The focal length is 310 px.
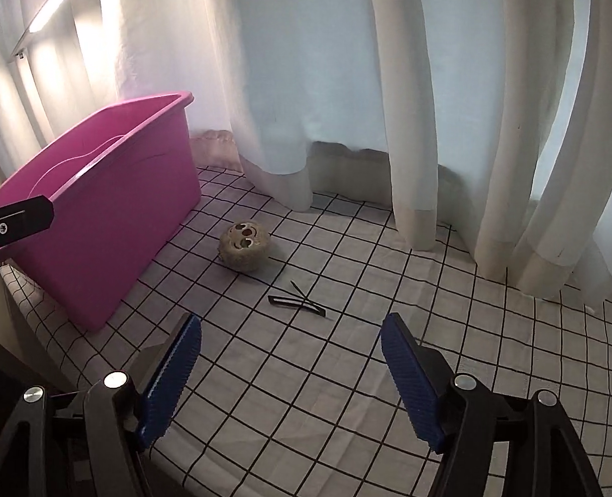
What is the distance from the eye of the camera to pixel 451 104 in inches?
12.42

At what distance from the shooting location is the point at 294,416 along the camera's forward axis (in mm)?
261

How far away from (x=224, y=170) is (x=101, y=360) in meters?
0.41

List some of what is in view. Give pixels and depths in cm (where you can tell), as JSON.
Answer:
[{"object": "pink tub", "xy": [115, 226], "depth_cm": 32.2}, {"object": "lit lamp bar", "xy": [60, 1]}]

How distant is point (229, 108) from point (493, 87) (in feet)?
1.17

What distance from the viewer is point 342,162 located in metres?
0.45

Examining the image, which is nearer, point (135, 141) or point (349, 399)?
point (349, 399)

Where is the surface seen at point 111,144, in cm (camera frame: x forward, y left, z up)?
(48.5, 37.8, 20.4)

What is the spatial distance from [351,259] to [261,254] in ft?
0.38

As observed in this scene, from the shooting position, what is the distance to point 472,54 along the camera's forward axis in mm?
257

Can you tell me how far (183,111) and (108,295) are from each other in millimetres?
277

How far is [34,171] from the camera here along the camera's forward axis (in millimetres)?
347

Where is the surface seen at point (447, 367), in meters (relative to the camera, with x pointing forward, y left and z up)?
(0.081, -0.043, -0.036)

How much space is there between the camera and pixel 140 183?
347mm

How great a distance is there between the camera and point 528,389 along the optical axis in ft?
0.80

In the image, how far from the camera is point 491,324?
1.007 feet

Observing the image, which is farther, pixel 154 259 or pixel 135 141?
pixel 154 259

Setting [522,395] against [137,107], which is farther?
[137,107]
